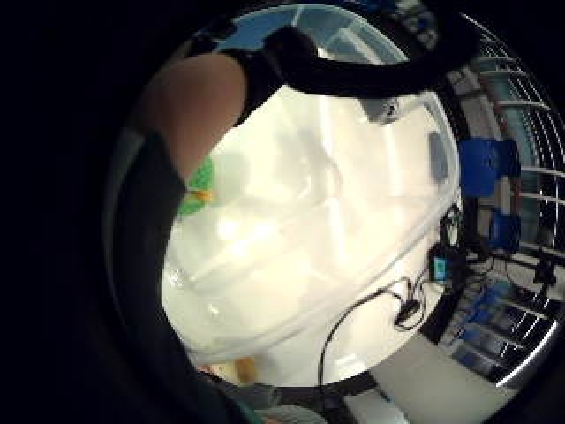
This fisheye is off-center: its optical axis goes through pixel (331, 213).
camera range to the spot at pixel <385, 280>: 30.1cm
the spot at pixel <290, 156> z distance from camera: 22.5cm
the spot at pixel <216, 170> depth: 19.7cm
the spot at pixel <322, 188> depth: 24.3cm
estimated depth of the spot at pixel <241, 158>: 20.6cm
